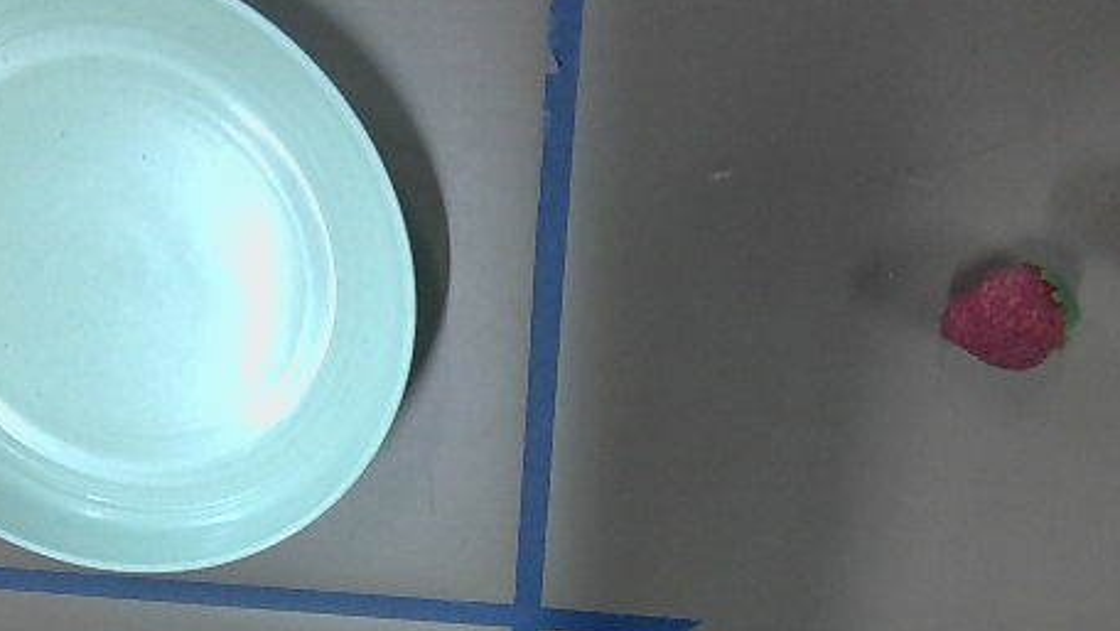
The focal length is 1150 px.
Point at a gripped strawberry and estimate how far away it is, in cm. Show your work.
Pixel: (1018, 315)
Edges: (984, 359), (1041, 267)
Apparent span = √((1041 − 984)² + (359 − 267)²) = 108 px
True span ≈ 3.1 cm
Distance = focal length × true span / apparent span = 1150 × 3.1 / 108 = 33.0 cm
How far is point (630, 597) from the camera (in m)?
0.41
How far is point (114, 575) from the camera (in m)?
0.42
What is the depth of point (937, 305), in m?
0.36
